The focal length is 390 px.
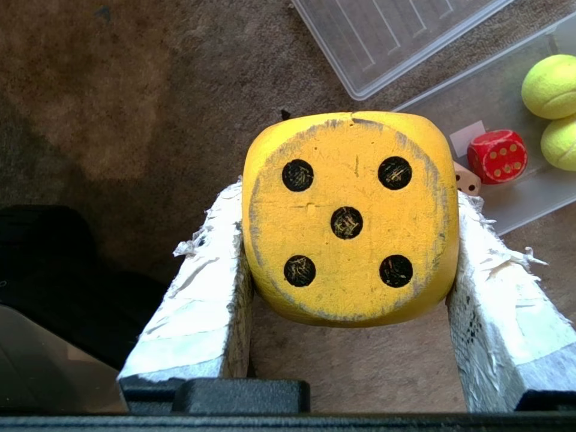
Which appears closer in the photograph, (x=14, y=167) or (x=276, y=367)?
(x=14, y=167)

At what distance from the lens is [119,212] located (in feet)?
1.708

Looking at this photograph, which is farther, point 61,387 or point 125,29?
point 125,29

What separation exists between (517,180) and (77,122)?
0.543 metres

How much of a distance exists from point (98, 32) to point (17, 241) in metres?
0.246

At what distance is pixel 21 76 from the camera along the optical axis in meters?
0.475

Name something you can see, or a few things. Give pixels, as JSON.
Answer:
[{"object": "yellow die", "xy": [349, 218]}]

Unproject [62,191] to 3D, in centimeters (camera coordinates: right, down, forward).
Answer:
(-29.1, -3.2, 51.8)

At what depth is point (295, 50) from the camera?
0.439 m

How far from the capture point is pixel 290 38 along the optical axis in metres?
0.436

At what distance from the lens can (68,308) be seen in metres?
0.312

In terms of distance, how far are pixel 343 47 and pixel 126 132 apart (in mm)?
278

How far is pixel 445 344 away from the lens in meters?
0.545

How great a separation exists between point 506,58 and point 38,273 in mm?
514

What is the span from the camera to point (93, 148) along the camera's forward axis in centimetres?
49.6

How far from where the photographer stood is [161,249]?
20.96 inches

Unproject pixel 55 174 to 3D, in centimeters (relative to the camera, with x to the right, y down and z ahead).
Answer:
(-29.5, -5.2, 51.2)

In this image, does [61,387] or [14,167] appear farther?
[14,167]
